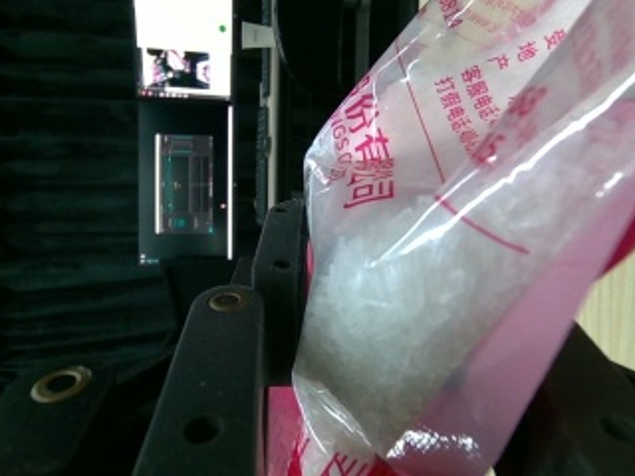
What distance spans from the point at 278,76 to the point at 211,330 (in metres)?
1.32

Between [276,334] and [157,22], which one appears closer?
[276,334]

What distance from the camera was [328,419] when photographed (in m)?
0.07

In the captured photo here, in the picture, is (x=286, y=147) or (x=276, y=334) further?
(x=286, y=147)

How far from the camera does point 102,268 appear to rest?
6.288ft

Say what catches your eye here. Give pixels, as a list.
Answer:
- bag (423,298)

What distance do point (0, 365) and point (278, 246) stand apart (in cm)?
235.4

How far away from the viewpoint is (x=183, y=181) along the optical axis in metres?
1.69

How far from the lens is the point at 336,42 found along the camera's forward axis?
113.2 centimetres

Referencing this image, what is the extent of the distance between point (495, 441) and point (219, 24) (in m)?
1.85

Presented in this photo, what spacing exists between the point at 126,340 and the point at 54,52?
1.27m

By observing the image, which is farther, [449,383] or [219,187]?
[219,187]

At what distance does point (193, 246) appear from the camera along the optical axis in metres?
1.71

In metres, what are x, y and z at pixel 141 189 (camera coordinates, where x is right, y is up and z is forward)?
(-0.680, 0.189, 1.686)

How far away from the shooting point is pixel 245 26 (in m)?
1.41

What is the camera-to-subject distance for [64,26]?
5.978ft

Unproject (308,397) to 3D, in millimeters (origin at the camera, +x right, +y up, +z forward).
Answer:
(-2, -29, 77)

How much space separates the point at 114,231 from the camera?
6.242ft
